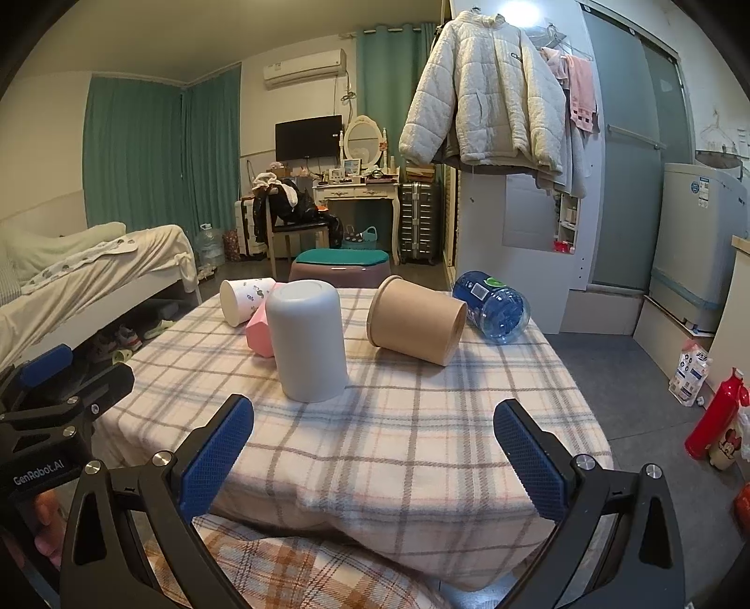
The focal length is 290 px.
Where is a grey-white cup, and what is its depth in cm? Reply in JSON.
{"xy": [308, 346], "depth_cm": 24.2}
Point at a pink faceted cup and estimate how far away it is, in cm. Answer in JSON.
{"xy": [260, 334], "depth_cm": 31.5}
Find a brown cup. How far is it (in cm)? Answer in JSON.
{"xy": [416, 324], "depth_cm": 28.7}
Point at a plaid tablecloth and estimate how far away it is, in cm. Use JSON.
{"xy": [422, 421], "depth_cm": 23.8}
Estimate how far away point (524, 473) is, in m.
0.07
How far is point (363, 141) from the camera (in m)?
2.38
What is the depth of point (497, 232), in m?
1.18
